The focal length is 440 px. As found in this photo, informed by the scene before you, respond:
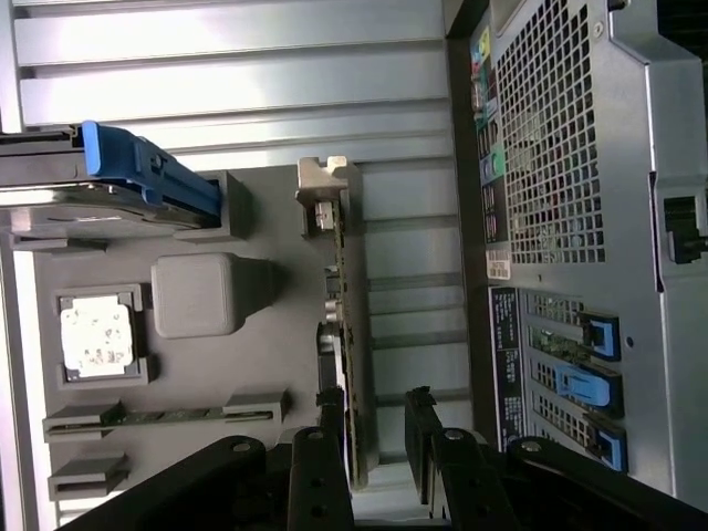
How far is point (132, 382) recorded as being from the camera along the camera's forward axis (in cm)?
27.3

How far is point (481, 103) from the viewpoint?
10.33 inches

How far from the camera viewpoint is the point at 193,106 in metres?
0.29

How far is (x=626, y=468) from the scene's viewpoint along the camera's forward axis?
0.487 feet

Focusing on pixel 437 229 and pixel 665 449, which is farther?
pixel 437 229

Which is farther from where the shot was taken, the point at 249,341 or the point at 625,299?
the point at 249,341

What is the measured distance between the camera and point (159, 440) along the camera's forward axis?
28.7cm

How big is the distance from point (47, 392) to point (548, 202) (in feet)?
1.07

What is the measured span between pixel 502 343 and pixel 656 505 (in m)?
0.21

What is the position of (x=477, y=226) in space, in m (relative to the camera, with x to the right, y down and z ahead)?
(0.080, -0.029, 0.278)

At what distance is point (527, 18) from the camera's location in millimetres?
197

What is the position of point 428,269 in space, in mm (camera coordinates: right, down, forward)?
(51, -1, 294)

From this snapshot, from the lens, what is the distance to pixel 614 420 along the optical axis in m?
0.15

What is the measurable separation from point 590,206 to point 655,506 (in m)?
0.11

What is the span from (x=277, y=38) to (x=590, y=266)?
24.5 cm

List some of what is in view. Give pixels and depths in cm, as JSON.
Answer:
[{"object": "hard drive", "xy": [100, 183], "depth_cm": 13.9}, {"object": "open computer case", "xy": [575, 166], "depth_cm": 16.7}, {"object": "grey parts tray", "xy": [277, 371], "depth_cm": 28.9}, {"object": "processor", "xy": [99, 336], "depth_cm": 27.0}, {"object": "gpu", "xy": [345, 321], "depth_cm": 21.5}, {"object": "memory stick", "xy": [166, 416], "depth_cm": 27.2}]

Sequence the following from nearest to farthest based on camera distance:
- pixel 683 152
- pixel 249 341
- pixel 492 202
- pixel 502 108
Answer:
pixel 683 152, pixel 502 108, pixel 492 202, pixel 249 341

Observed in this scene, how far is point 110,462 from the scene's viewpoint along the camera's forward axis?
27.7cm
